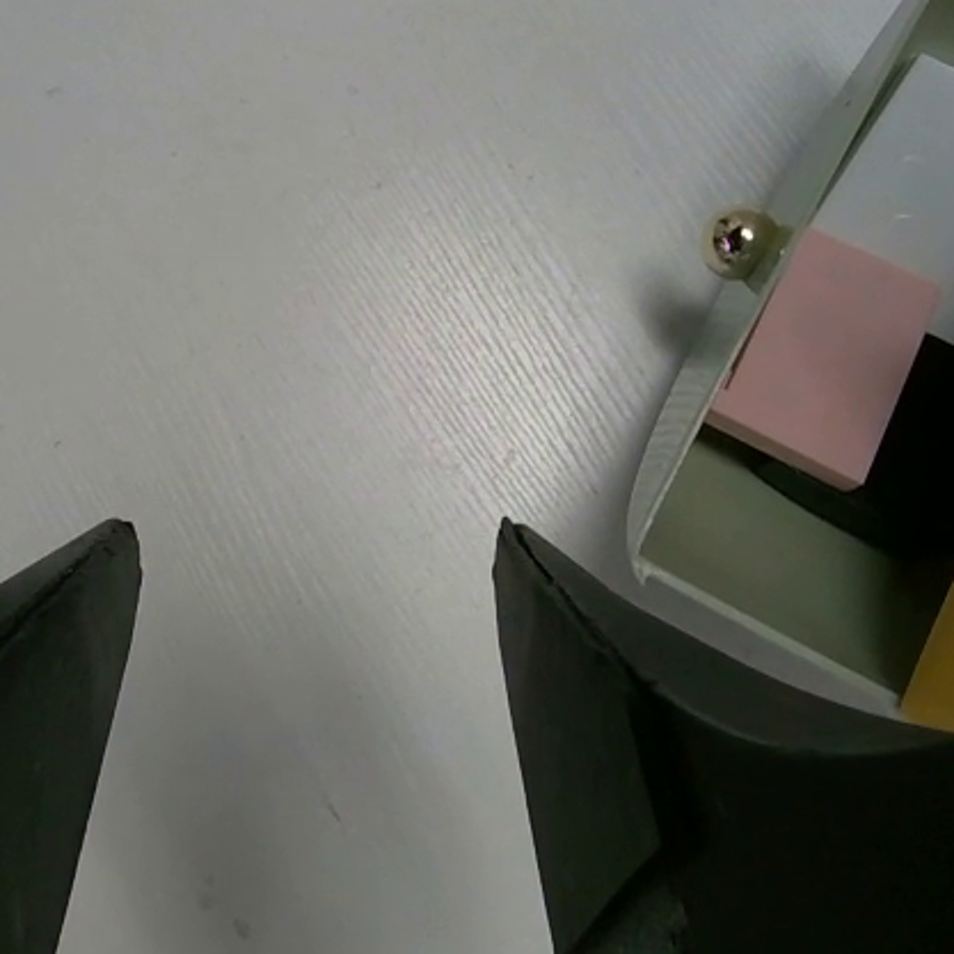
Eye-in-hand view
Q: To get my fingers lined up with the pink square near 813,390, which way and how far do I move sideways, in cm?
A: right 14.5cm
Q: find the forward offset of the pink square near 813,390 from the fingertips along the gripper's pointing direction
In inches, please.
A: 4.0in
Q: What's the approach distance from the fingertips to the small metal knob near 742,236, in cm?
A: 13.9cm
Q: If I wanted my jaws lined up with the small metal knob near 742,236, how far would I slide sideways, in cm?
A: right 12.4cm
